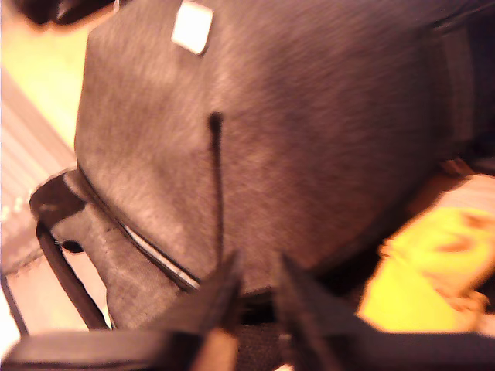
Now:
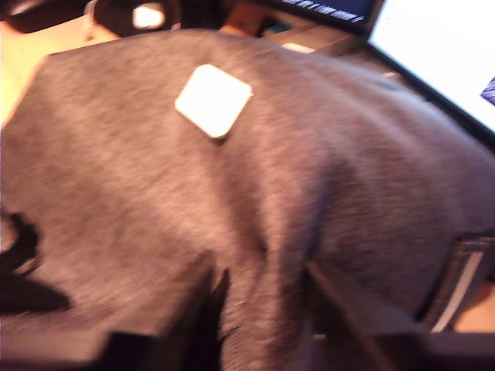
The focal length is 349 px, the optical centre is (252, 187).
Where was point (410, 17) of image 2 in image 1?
out of view
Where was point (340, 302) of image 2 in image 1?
on the gripper
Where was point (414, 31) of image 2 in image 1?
out of view
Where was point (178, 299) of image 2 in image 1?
on the gripper
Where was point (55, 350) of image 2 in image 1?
on the gripper
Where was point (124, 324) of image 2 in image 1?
on the gripper
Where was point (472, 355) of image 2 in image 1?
on the gripper
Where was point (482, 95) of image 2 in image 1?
out of view
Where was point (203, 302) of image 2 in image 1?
on the gripper
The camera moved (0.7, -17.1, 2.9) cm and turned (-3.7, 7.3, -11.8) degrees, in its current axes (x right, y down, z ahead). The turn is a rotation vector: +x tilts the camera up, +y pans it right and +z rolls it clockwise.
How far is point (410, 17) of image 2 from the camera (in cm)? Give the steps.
Same point in image 1: out of view, so can't triangulate
Estimated depth ≈ 41.7 cm
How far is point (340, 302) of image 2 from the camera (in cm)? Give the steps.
Same point in image 1: it moves with the camera, so can't triangulate
Estimated depth ≈ 9.1 cm
